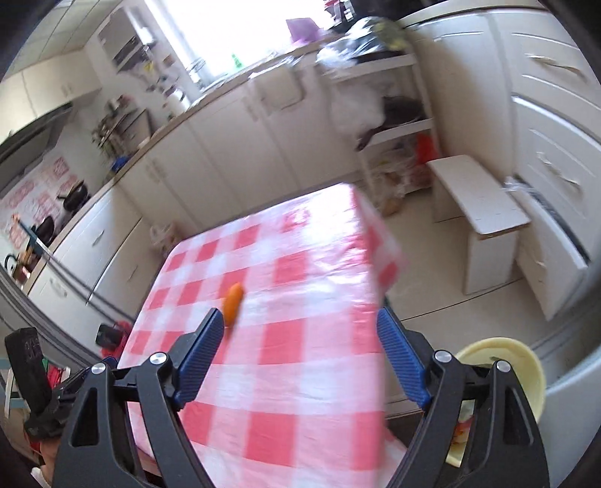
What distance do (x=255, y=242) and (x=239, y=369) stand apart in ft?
0.774

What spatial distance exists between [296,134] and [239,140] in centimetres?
29.5

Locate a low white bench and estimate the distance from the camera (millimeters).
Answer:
[480,214], 427 millimeters

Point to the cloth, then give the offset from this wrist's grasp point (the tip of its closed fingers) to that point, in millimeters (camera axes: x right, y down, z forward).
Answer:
[300,375], offset (-1, 89, 82)

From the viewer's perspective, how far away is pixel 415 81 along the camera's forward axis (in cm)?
65.7

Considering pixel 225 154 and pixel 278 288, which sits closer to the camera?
pixel 278 288

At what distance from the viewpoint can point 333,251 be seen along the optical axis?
0.317m

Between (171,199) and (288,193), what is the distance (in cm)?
76.6

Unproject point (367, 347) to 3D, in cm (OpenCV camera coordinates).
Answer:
(6.5, 9.3, 20.2)

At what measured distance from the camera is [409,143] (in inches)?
35.03

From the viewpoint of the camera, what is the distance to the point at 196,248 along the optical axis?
20.20 inches

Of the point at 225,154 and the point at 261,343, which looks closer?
the point at 261,343

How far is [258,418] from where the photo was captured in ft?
0.622

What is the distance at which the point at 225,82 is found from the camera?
32.74 inches

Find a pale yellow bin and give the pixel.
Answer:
(531, 374)

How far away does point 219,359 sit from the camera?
0.876ft

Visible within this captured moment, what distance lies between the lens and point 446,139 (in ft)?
2.383

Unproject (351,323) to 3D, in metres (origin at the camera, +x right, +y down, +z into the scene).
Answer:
(0.053, 0.075, 0.230)

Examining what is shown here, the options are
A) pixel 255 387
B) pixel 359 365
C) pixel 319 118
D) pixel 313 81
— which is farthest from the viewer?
pixel 319 118
